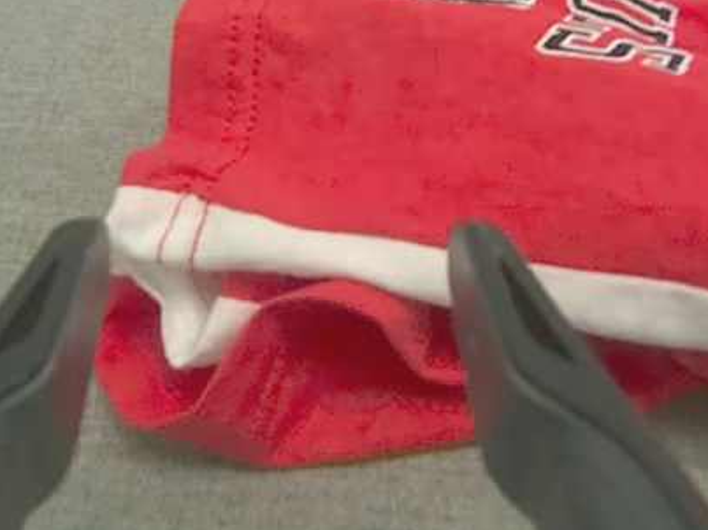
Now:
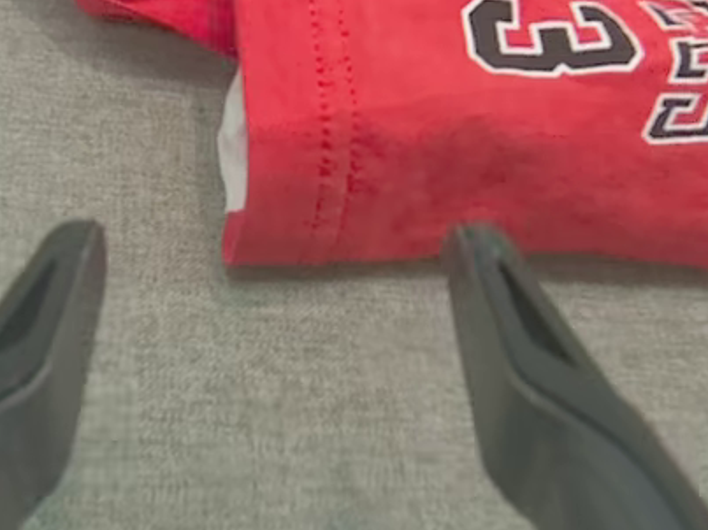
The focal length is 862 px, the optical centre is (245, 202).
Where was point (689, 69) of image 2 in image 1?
moved
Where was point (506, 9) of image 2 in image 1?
moved
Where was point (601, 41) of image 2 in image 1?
moved
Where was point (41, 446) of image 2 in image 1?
on the gripper
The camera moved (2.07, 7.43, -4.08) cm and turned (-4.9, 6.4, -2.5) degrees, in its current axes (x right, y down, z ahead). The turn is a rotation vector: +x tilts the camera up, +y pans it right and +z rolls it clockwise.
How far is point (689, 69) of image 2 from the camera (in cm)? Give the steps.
In image 1: it moved, so can't triangulate
Estimated depth ~ 15.1 cm
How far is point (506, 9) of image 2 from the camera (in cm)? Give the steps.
In image 1: it moved, so can't triangulate
Estimated depth ~ 15.0 cm
